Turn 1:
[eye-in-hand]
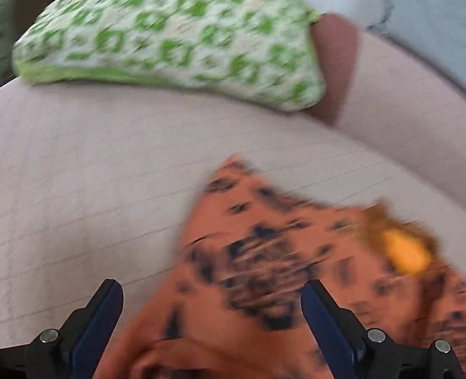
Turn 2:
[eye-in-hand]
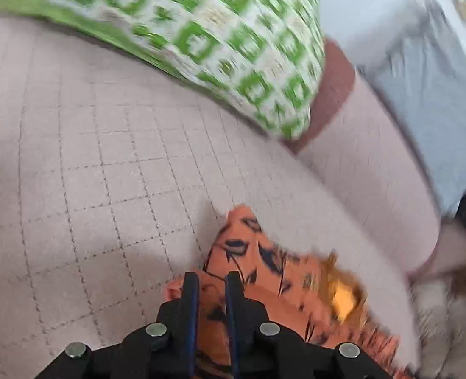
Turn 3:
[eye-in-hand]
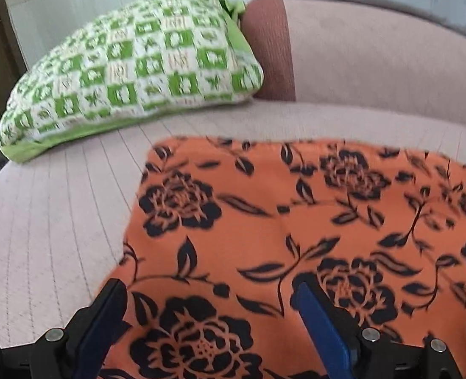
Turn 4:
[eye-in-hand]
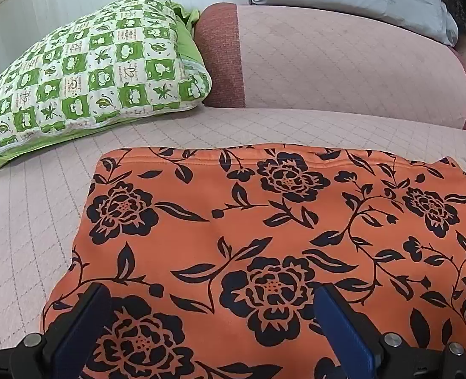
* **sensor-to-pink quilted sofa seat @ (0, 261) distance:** 8.1in.
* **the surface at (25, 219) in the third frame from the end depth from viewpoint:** 5.0in.
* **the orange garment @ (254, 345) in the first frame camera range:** 5.1in.
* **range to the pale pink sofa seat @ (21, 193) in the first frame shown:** 7.3in.
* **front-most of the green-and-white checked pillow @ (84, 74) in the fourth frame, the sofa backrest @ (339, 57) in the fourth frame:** The green-and-white checked pillow.
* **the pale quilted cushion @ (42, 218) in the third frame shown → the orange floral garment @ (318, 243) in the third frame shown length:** 12.6in.
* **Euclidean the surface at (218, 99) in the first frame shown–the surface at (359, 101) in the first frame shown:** 10.7in.
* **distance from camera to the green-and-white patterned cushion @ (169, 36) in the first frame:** 12.1in.
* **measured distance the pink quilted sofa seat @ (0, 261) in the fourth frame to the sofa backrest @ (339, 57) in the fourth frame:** 25.8in.
